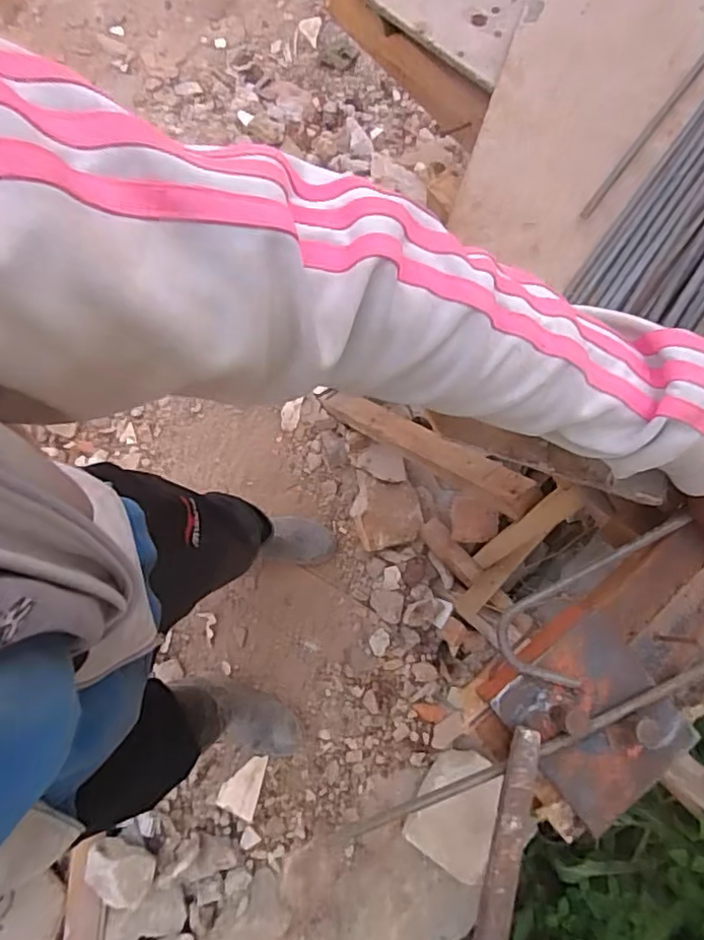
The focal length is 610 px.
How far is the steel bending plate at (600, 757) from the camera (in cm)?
37.0
